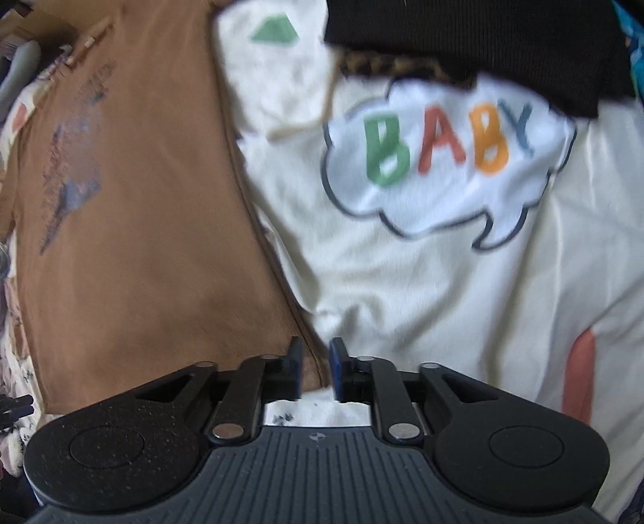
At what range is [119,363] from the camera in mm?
240

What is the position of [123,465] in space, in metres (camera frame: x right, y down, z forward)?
(-0.036, 0.036, 0.038)

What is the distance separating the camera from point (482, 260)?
0.496ft

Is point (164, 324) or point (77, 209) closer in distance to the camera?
point (164, 324)

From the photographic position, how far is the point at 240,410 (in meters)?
0.06

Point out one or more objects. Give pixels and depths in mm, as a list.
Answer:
- black garment [483, 40]: 123 mm

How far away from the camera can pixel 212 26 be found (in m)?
0.23

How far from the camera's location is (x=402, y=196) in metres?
0.18

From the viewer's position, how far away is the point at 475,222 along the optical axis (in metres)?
0.15

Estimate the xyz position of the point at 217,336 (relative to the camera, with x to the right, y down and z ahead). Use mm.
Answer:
(-73, 46, 205)

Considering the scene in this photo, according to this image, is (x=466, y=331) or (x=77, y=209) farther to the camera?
(x=77, y=209)

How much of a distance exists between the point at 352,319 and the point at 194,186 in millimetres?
154

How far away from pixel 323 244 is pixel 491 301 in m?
0.11

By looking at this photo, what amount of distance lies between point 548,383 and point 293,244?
0.19 metres

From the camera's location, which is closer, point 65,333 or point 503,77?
point 503,77

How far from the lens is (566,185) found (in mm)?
144

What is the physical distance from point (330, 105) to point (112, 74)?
35.7 centimetres

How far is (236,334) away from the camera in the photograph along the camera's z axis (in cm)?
20.1
